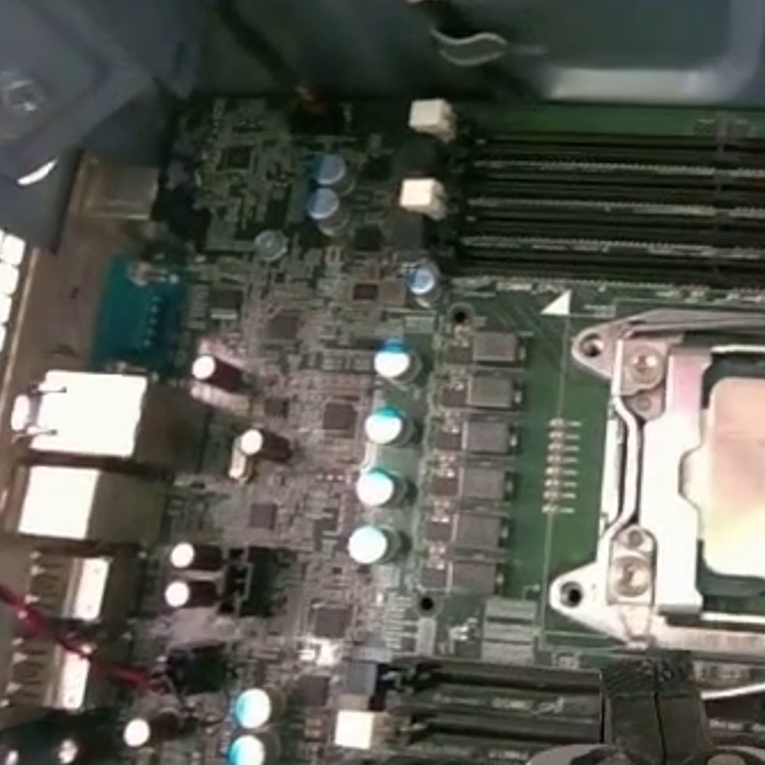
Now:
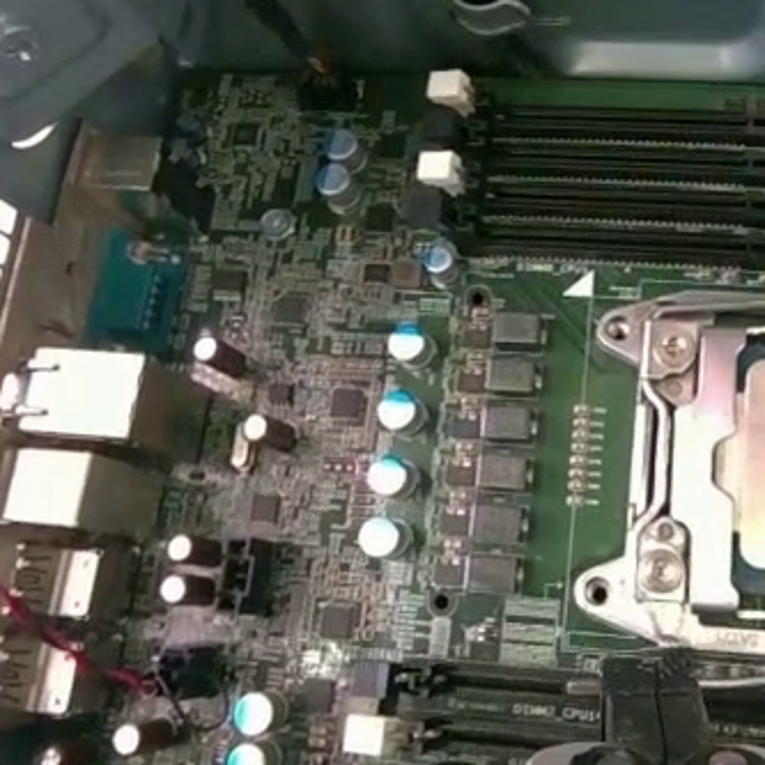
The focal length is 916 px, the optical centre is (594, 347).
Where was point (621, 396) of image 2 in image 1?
[595, 410]
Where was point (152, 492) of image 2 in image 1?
[156, 502]
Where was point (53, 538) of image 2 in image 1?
[65, 547]
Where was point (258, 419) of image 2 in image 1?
[254, 433]
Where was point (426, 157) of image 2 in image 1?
[409, 184]
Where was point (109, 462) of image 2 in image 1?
[115, 477]
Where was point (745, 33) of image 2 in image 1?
[714, 59]
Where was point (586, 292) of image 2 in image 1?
[563, 311]
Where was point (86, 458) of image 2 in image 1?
[94, 474]
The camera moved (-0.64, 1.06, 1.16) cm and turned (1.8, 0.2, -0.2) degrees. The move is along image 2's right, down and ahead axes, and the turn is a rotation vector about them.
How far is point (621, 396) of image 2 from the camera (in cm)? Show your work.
Match in image 1: (595, 410)
Lens distortion: small
Without the rotation = (595, 410) rotated by (-1.8, -0.2, 0.2) degrees = (592, 439)
Disparity in y = 439 - 396 = 43 px
Pixels from centre = 439 - 347 = 92 px
Depth = (focal length * move down - pixels from centre * move ahead) / disparity = (916 * 1.06 - 92 * 1.16) / 43 = (970.96 - 106.72) / 43 = 864.24 / 43 = 20.1 cm
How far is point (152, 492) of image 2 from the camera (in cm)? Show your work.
Match in image 1: (156, 502)
Lens distortion: small
Without the rotation = (156, 502) rotated by (-1.8, -0.2, 0.2) degrees = (149, 531)
Disparity in y = 531 - 492 = 39 px
Pixels from centre = 531 - 347 = 184 px
Depth = (focal length * move down - pixels from centre * move ahead) / disparity = (916 * 1.06 - 184 * 1.16) / 39 = (970.96 - 213.44) / 39 = 757.52 / 39 = 19.4 cm
